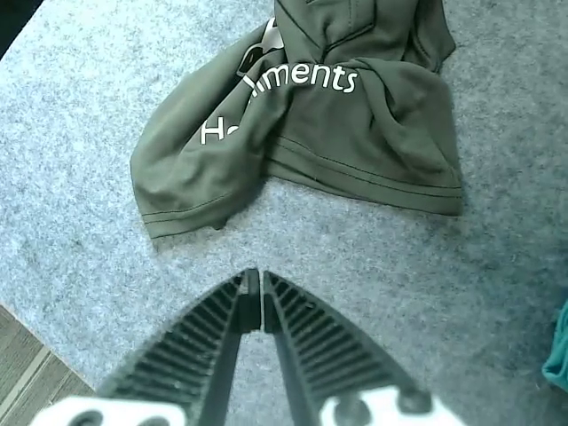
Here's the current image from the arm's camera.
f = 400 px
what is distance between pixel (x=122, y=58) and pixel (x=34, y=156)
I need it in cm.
About 11.0 centimeters.
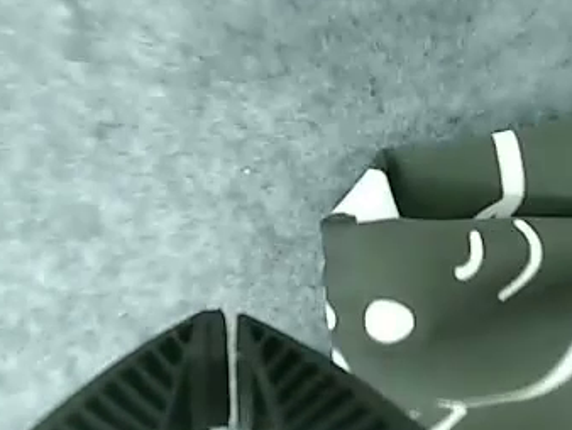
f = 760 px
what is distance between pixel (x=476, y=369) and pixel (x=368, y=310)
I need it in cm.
About 3.1 centimeters.
